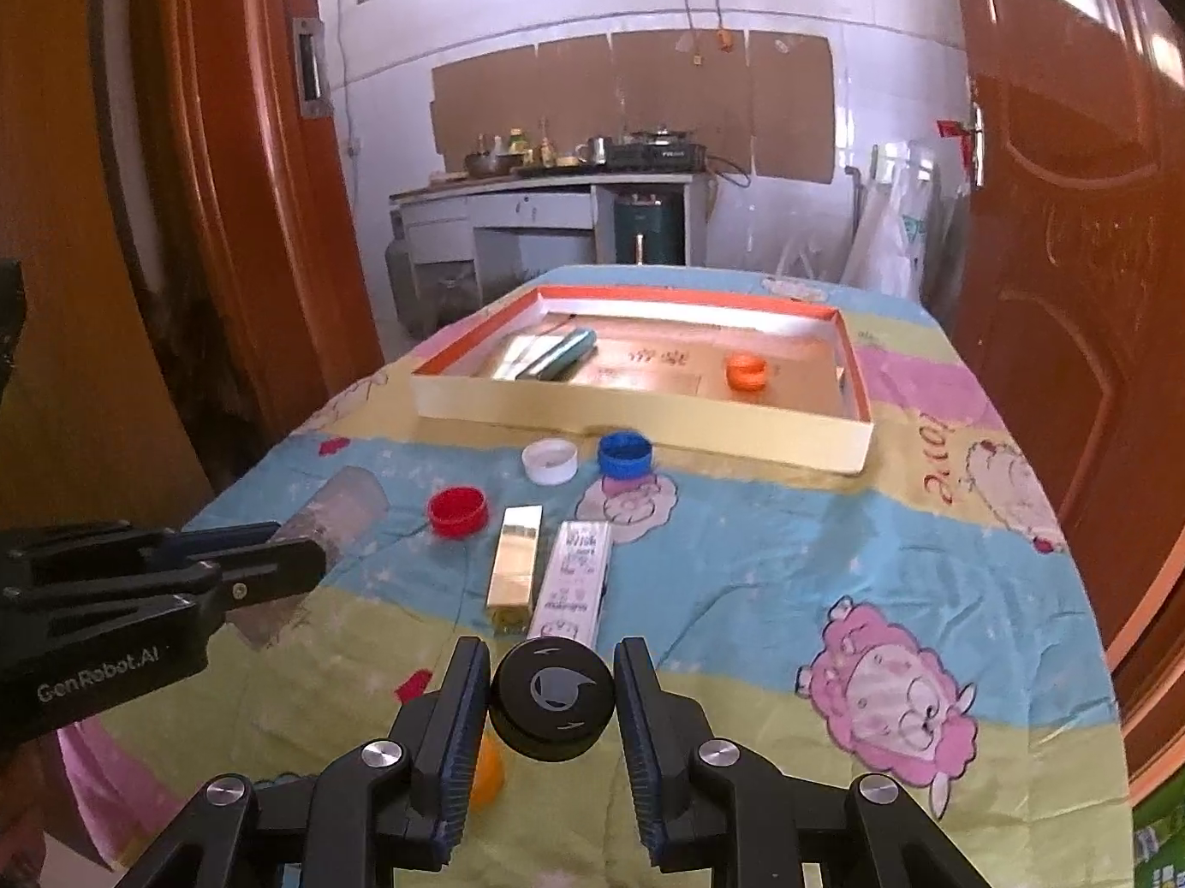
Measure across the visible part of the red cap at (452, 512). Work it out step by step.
Real size ≈ 3.1 cm
Opposite edges: (429, 519), (486, 504)
Size in pixels = √((486 - 429)² + (519 - 504)²) = 59 px
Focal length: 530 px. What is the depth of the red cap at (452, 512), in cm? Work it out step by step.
Distance = focal length · real size / size in pixels = 530 · 3.1 / 59 = 27.8 cm
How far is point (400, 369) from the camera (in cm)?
43.6
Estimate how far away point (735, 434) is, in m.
0.283
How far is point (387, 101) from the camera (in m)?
1.989
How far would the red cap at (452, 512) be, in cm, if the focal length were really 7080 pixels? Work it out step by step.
Distance = focal length · real size / size in pixels = 7080 · 3.1 / 59 = 372.0 cm
